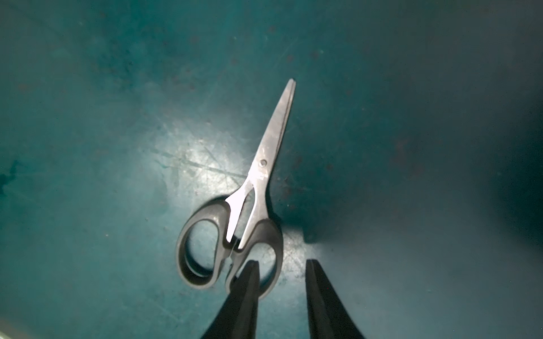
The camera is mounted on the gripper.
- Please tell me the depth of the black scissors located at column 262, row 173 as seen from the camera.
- ~10.3 cm
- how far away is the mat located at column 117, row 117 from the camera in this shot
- ~10.0 cm
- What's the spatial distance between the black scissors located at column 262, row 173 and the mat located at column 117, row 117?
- ~8.1 cm
